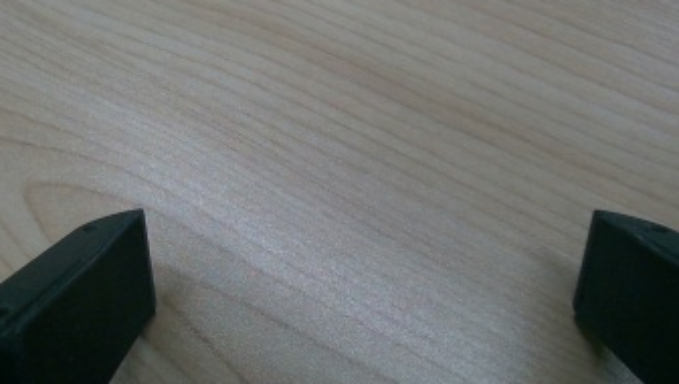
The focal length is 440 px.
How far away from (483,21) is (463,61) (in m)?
0.019

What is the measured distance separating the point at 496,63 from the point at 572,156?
0.035 m

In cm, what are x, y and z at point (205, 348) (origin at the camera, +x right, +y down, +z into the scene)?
(-2.9, 3.3, 9.1)

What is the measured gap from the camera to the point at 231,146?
114 millimetres

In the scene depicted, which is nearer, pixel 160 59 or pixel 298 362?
pixel 298 362

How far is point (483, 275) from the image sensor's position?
3.95 inches

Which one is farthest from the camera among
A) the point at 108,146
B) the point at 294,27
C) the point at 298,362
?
the point at 294,27

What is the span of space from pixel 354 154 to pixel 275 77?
34mm

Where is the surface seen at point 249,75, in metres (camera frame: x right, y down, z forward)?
(-0.026, -0.033, 0.125)

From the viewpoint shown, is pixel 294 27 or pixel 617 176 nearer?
pixel 617 176

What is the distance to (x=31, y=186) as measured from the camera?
0.351ft

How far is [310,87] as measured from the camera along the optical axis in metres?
0.123

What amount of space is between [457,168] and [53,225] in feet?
0.330

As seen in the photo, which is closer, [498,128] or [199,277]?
[199,277]

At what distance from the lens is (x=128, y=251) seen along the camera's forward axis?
7.4 cm

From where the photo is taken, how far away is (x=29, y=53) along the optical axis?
127 millimetres

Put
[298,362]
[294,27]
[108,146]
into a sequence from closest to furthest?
[298,362]
[108,146]
[294,27]

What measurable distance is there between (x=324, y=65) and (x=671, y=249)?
0.092m

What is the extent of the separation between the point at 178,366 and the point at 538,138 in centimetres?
10.4

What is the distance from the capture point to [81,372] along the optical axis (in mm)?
63

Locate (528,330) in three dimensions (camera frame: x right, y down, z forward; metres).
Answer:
(0.040, 0.030, 0.095)

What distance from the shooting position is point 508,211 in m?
0.108

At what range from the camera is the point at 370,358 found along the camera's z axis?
9.1 centimetres
